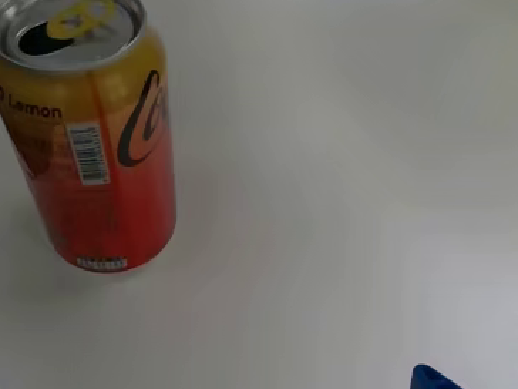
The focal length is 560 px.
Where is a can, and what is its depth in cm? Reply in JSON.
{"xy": [84, 94], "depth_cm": 18.3}
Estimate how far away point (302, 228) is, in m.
0.293
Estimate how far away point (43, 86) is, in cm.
18.2
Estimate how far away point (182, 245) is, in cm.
28.4
